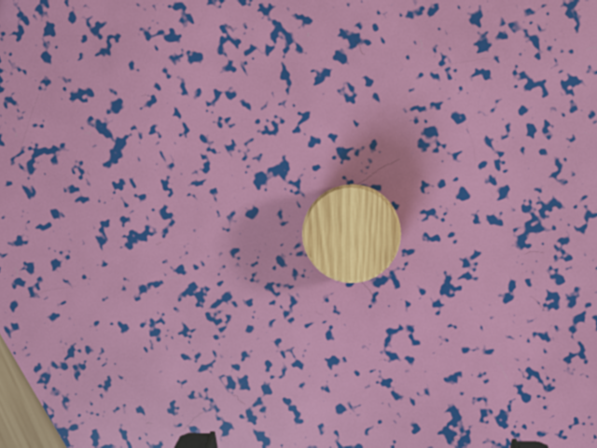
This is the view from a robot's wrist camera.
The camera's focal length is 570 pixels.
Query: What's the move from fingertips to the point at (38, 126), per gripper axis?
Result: Left: 14 centimetres, then up: 3 centimetres, then forward: 14 centimetres.
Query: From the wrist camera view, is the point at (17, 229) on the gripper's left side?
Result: Yes.
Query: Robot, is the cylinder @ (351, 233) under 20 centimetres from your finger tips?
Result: Yes.
